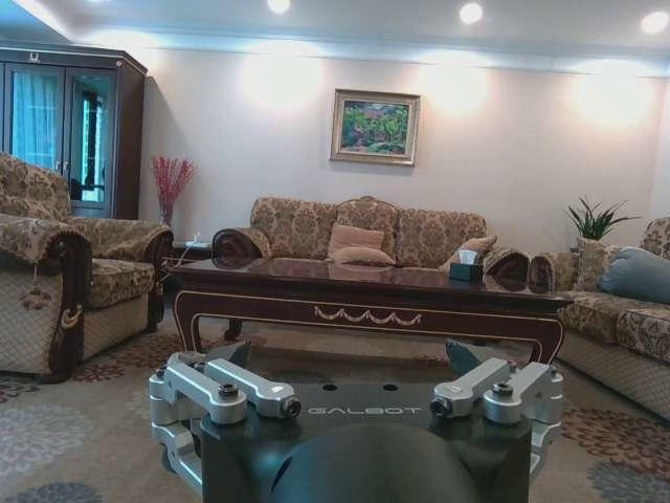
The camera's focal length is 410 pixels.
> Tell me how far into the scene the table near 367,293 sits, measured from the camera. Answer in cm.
175.1 cm
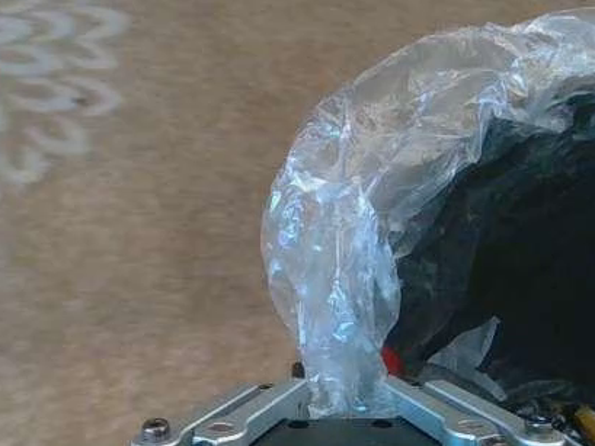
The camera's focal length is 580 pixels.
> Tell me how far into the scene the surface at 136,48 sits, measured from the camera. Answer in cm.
55.5 cm
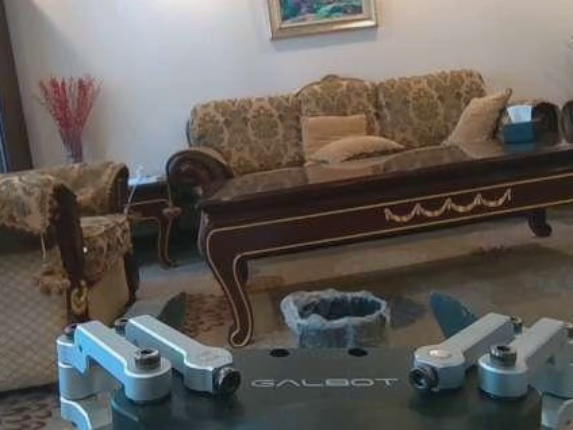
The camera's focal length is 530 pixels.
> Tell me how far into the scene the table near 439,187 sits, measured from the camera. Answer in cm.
182.7 cm
